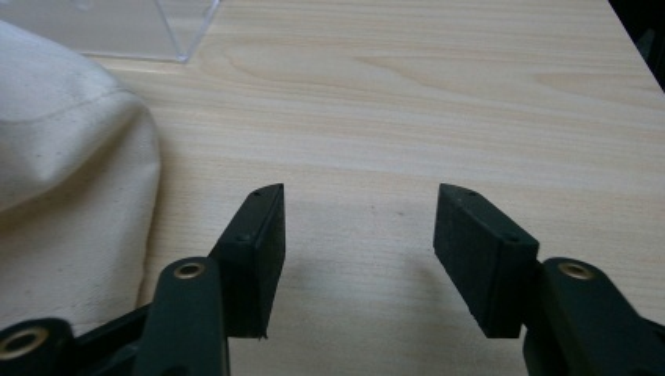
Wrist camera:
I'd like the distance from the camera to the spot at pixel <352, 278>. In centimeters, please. 11.0
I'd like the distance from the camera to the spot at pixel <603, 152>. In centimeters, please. 13.8
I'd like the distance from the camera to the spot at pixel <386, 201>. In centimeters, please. 12.5
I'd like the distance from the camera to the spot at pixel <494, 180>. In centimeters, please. 13.0
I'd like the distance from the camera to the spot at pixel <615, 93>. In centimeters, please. 15.7
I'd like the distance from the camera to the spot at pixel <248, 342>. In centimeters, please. 9.9
